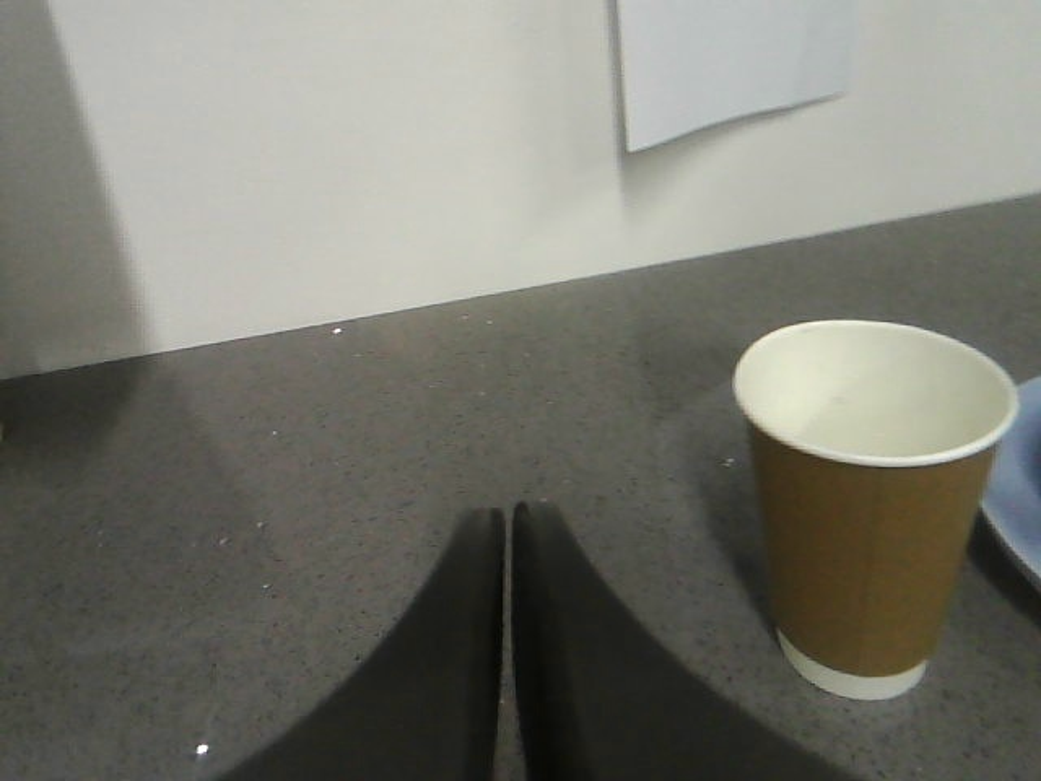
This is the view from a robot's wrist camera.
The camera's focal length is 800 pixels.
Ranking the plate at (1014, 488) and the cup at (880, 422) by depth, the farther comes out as the plate.
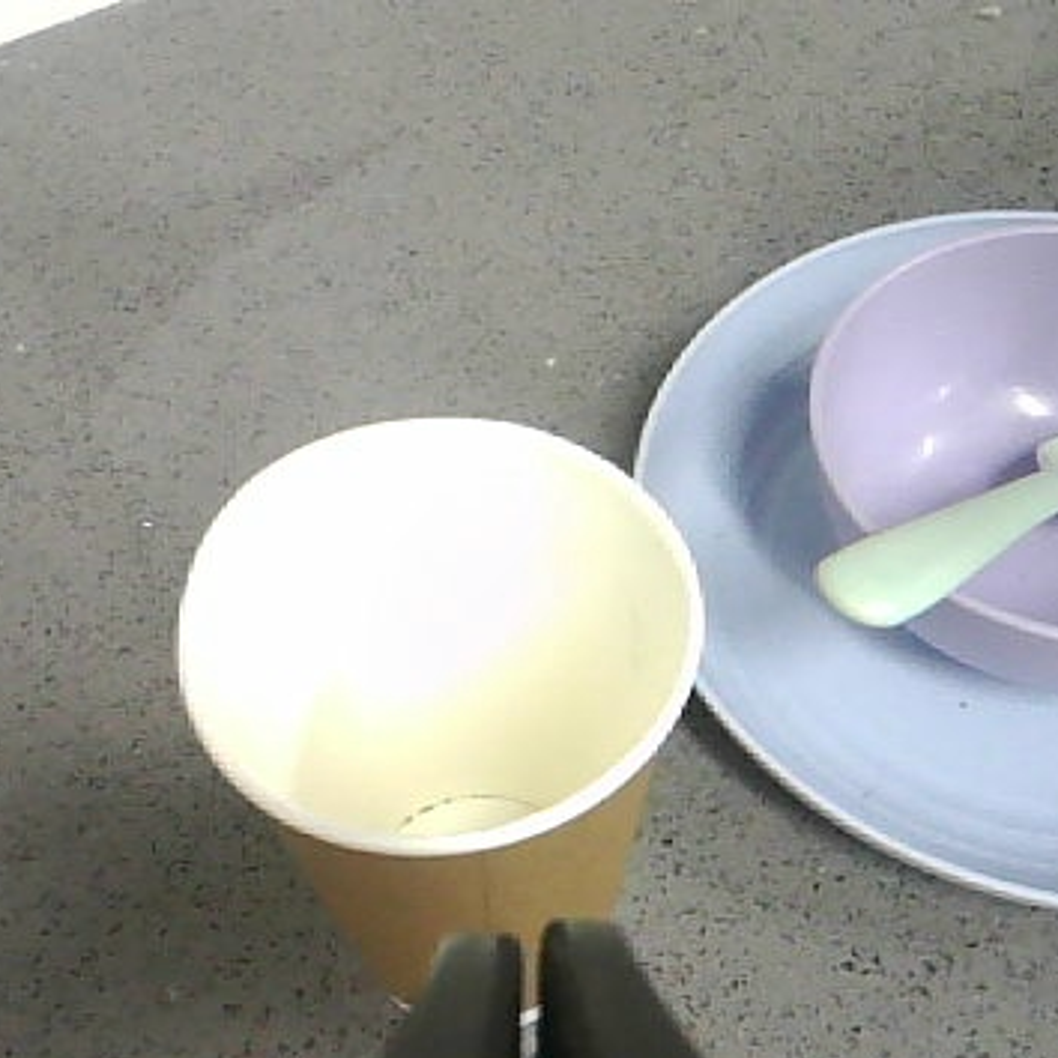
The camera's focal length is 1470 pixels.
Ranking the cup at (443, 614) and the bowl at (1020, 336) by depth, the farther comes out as the bowl.
